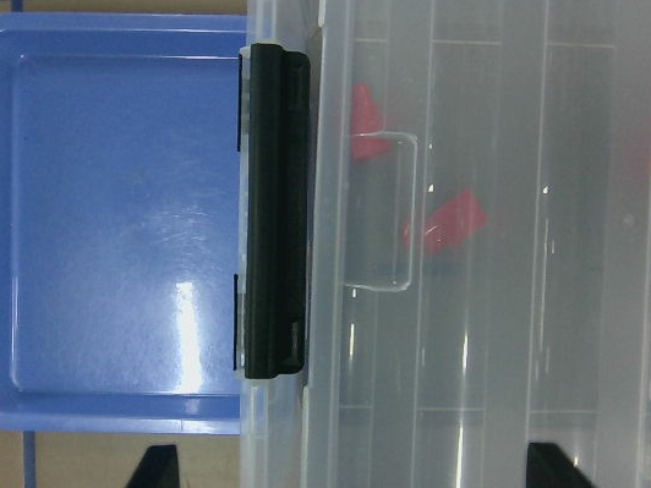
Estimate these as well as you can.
How far back from the lens is the latch located at (272,206)? No need to be exact. Tell me briefly.
Looks like 30 centimeters.
Work out how far the surface at (110,284) is from the camera's viewpoint. No need to be exact. Tell me briefly.
Its depth is about 47 centimeters.
Please tell me the depth of the surface at (557,451) as seen from the camera. No need to be exact. Tell me briefly.
Its depth is about 14 centimeters.
Measure how far the latch located at (272,206) and the surface at (22,394) are from each other. No need to be exact. Tell me briefly.
Estimated: 32 centimeters.
How far away does the surface at (22,394) sit from the point where this was shot? No need to be exact. Tell me briefly.
46 centimeters.
In this picture, how far from the camera is the surface at (269,184)? No need to be exact. Tell me briefly.
Depth: 30 centimeters.
Estimate, in the real 3D scene, the distance from the surface at (167,336) to the surface at (284,114). No need to be exact. Tell me briefly.
Roughly 25 centimeters.
